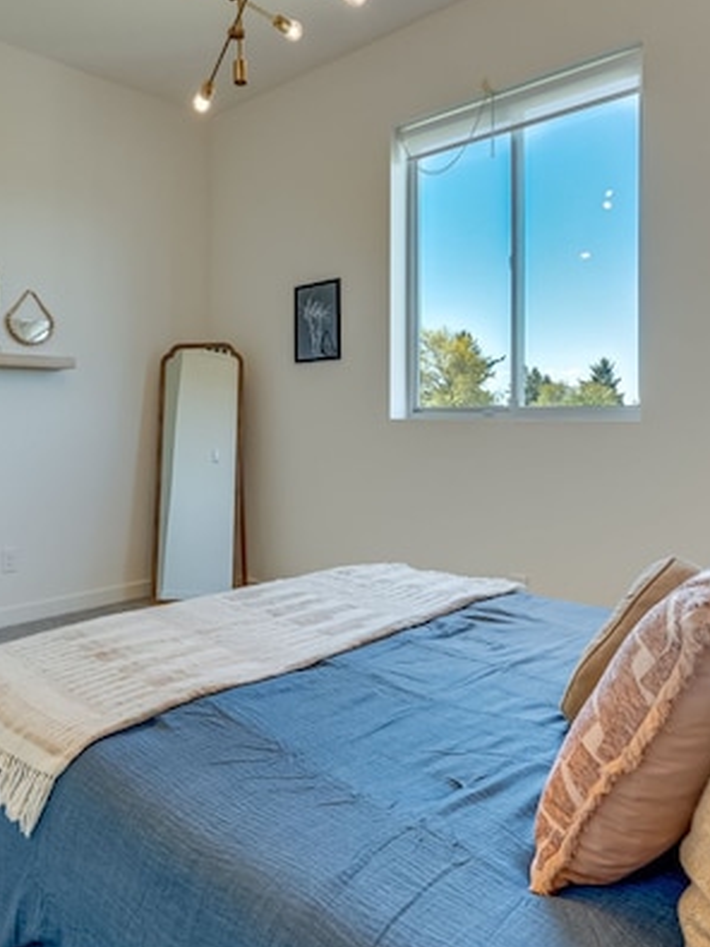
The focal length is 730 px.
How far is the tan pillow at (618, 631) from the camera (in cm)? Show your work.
Opposite edges: (684, 561), (560, 709)
True span ≈ 32.4 cm
Span in the image = √((684 - 560)² + (709 - 561)²) = 193 px
Depth = focal length · true span / span in the image = 730 · 32.4 / 193 = 122.5 cm
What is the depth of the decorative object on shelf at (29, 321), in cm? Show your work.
Opposite edges: (12, 304), (49, 340)
True span ≈ 27.1 cm
Span in the image = √((49 - 12)² + (340 - 304)²) = 52 px
Depth = focal length · true span / span in the image = 730 · 27.1 / 52 = 380.4 cm
